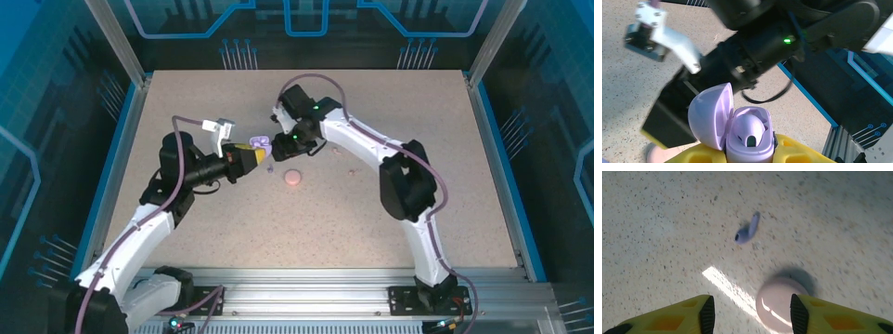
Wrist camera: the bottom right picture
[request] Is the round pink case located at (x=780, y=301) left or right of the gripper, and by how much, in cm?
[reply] 2.5 cm right.
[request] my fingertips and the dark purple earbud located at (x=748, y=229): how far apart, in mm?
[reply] 101 mm.
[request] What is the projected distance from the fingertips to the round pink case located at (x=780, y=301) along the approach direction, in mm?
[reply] 51 mm.
